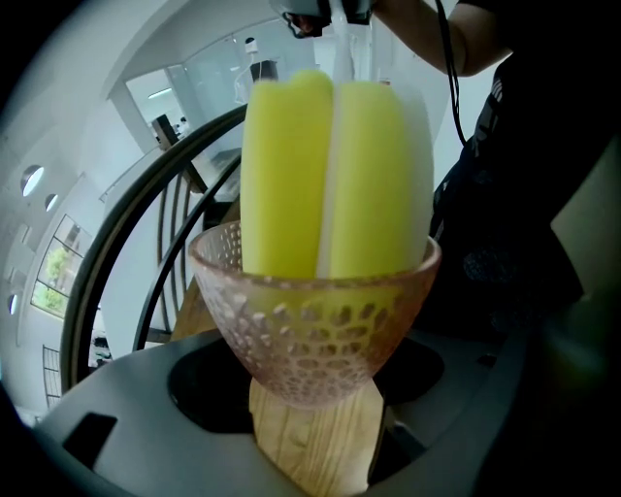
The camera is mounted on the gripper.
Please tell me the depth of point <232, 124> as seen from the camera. ~1.7 ft
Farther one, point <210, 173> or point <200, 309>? Point <210, 173>
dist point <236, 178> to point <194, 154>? ~7.8 ft
